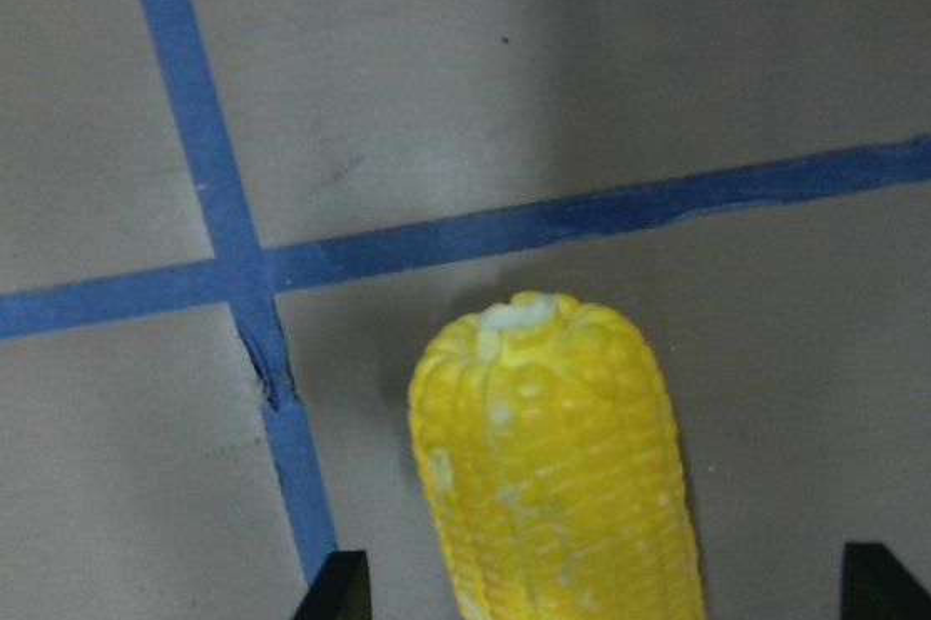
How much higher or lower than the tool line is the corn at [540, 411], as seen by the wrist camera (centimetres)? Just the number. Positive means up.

3.9

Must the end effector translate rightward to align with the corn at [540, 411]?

nope

